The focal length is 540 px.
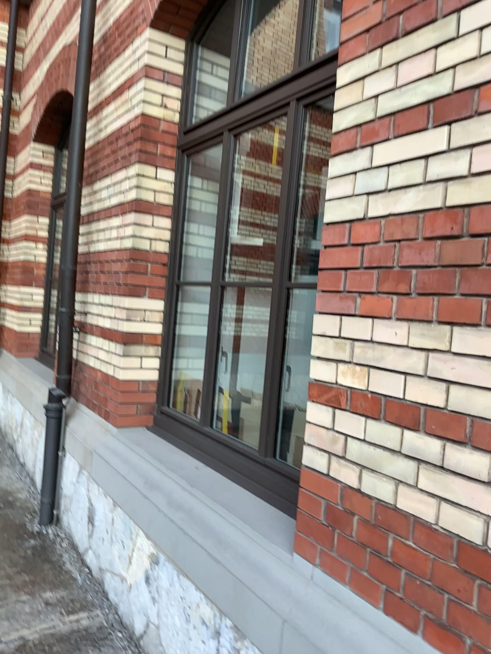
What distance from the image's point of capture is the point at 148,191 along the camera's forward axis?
10.6ft

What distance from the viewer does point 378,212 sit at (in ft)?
5.00

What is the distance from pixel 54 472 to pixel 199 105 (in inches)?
103

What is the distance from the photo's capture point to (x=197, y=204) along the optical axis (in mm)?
3330

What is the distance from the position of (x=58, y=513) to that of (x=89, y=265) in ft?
5.74

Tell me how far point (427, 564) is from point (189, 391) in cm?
211

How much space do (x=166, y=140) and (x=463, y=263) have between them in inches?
94.3

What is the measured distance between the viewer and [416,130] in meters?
1.44

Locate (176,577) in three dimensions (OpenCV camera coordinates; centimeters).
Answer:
(-29, 110, 231)

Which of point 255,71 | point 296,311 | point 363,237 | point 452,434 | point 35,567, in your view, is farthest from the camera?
point 255,71

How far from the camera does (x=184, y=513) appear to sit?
2.25 meters

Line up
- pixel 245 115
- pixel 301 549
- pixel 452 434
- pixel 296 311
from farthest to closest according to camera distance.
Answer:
pixel 245 115
pixel 296 311
pixel 301 549
pixel 452 434

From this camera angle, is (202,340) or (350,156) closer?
(350,156)

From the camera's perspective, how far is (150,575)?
249 cm

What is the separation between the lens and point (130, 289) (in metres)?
3.28

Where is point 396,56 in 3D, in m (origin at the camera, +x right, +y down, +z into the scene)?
(0.42, -0.74, 1.52)

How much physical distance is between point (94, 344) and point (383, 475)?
246 cm

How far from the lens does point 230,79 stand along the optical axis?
3434 millimetres

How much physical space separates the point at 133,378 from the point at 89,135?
5.61 ft

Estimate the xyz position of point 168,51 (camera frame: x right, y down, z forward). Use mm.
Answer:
(-453, -1608, 3240)

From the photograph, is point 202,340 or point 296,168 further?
point 202,340

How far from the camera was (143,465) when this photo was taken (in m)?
2.68

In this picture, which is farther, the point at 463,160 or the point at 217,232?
the point at 217,232
